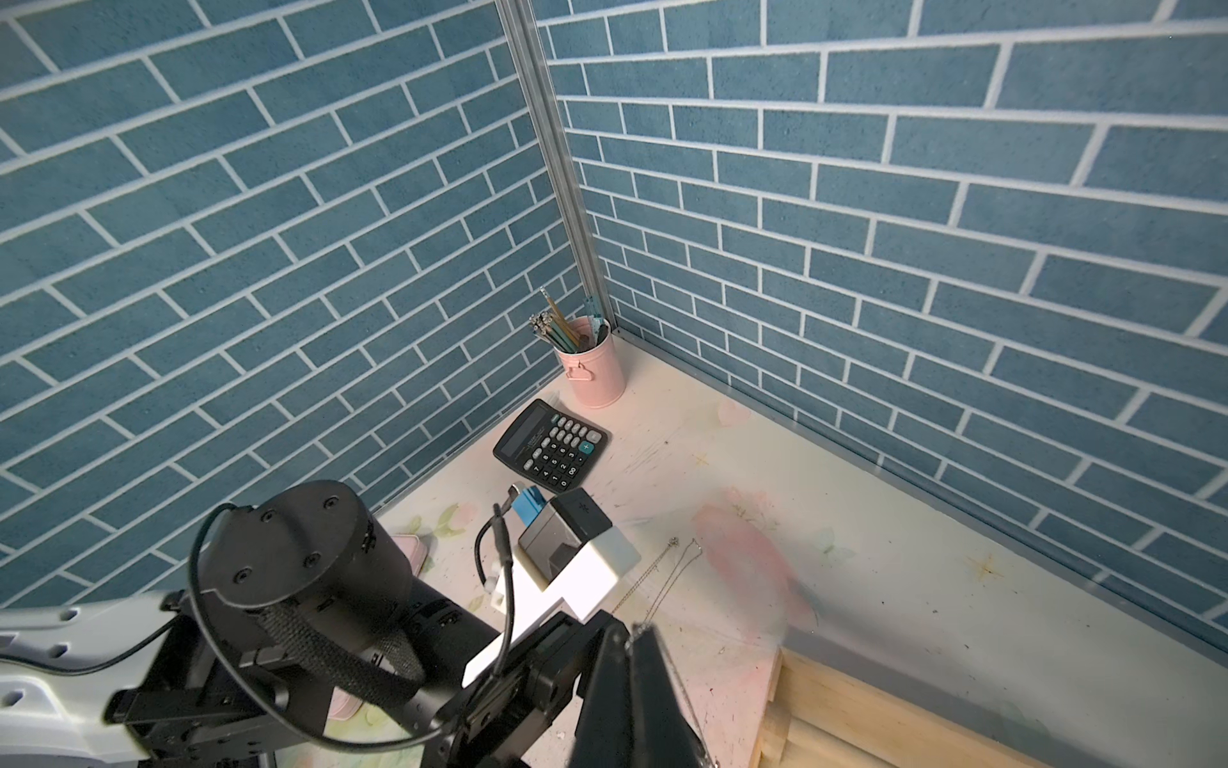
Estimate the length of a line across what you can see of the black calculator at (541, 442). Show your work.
Physical size: about 14.9 cm
Endpoints: (510, 426), (590, 468)
Apparent size = sqrt((590 - 510)^2 + (468 - 426)^2) = 90 px
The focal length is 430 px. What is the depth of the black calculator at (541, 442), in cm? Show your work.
Distance = focal length * physical size / apparent size = 430 * 14.9 / 90 = 71.2 cm
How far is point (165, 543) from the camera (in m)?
0.567
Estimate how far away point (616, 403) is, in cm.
73.6
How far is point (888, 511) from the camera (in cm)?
52.1
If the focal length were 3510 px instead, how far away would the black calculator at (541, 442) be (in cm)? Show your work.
Distance = focal length * physical size / apparent size = 3510 * 14.9 / 90 = 581.1 cm
